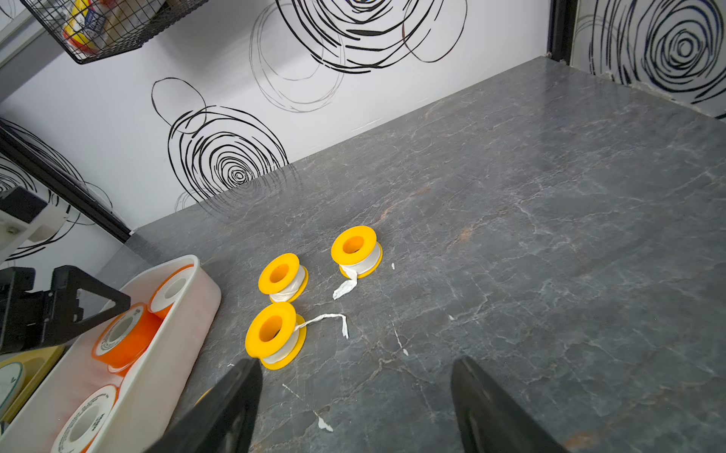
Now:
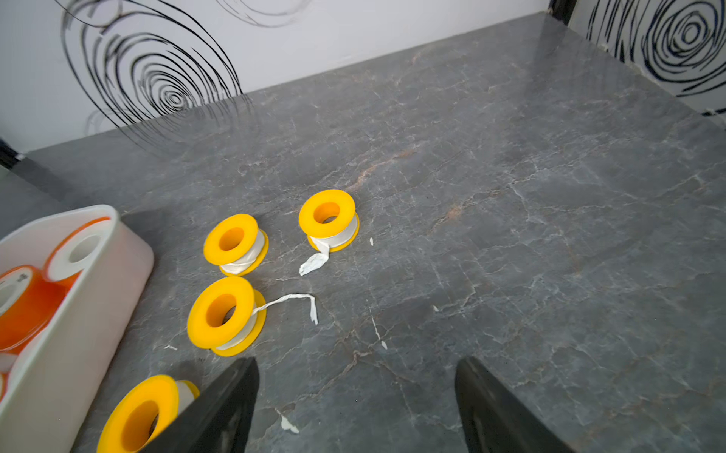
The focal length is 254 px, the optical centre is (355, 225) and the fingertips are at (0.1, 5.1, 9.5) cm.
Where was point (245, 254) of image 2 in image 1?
[290, 284]
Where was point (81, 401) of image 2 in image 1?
[166, 409]
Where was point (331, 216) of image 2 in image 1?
[357, 247]
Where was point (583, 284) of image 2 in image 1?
[593, 284]
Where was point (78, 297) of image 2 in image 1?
[169, 324]
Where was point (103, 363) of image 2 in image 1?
[182, 379]
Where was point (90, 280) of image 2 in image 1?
[178, 311]
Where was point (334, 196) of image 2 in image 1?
[359, 230]
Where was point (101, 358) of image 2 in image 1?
[181, 374]
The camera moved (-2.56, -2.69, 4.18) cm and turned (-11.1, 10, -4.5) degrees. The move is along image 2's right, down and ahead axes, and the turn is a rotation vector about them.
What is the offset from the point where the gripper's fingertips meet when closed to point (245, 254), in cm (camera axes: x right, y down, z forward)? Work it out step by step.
In image 1: (290, 284)
Lens distortion: small, but non-square pixels can throw off triangulation
Estimated depth ≈ 24.7 cm
Right of the camera ≈ -10.7 cm
Down from the camera ≈ 2.6 cm
From the fingertips = (right, down, depth) - fingertips = (-10.7, 2.6, 24.7) - (0.1, 5.1, 9.5) = (-10.8, -2.5, 15.2) cm
If I closed now, would that point be between the fingertips? no
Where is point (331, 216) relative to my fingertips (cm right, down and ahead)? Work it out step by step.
In image 1: (357, 247)
Lens distortion: small, but non-square pixels can throw off triangulation
Estimated depth ≈ 27.1 cm
Right of the camera = (x - centre x) · depth / focal length = (331 - 355) · 27.1 / 254 = -2.6 cm
Down from the camera = (y - centre y) · depth / focal length = (216 - 225) · 27.1 / 254 = -1.0 cm
From the fingertips = (right, down, depth) - fingertips = (-2.6, -1.0, 27.1) - (0.1, 5.1, 9.5) = (-2.7, -6.1, 17.6) cm
If I closed now, would that point be between the fingertips? no
